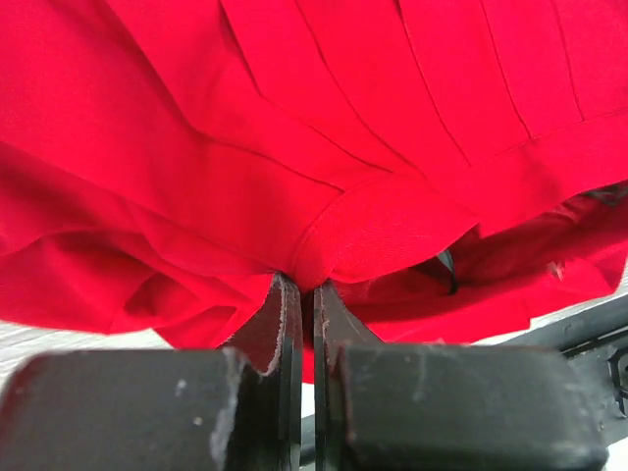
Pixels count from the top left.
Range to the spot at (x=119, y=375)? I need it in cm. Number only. 3.3
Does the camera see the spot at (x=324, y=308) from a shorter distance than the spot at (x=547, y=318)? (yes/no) Yes.
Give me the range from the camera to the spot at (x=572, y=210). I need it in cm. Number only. 36.6
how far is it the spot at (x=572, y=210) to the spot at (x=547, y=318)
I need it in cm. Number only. 10.6
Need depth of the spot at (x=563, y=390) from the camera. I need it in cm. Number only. 3.2
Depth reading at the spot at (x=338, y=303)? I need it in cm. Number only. 10.9
